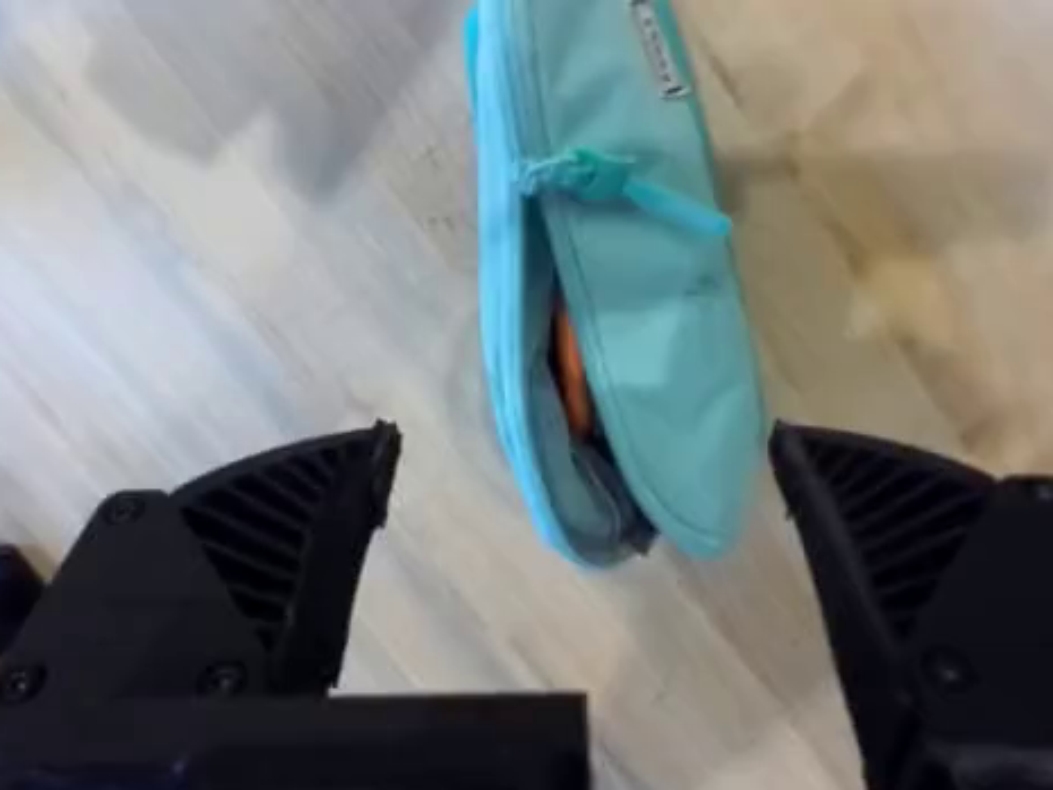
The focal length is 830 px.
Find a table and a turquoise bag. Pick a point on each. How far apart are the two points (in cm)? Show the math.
Table: pixel (118, 252), depth ≈ 37.6 cm
Turquoise bag: pixel (614, 297), depth ≈ 28.5 cm
Gap across the image ≈ 22.3 cm
Depth gap = 37.6 - 28.5 = 9.1 cm
Total distance = √(gap across the image² + depth gap²) = √(22.3² + 9.1²) = 24.1 cm
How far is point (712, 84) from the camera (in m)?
0.332
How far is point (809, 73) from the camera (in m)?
0.327
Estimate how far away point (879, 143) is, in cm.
33.2
